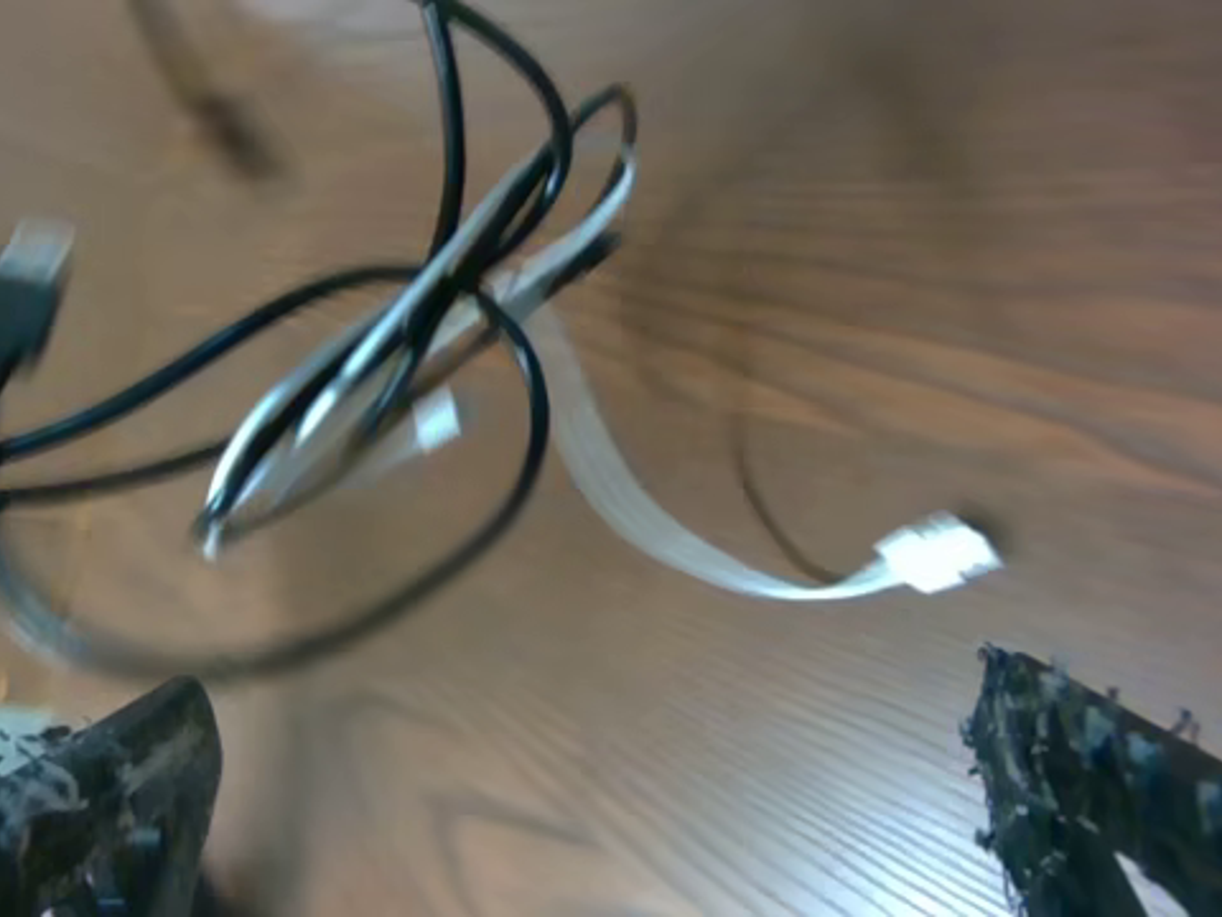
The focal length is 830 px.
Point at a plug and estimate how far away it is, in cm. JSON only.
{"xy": [933, 551], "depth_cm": 25.7}
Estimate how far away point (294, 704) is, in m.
0.519
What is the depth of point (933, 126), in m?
0.283
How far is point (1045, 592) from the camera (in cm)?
23.4
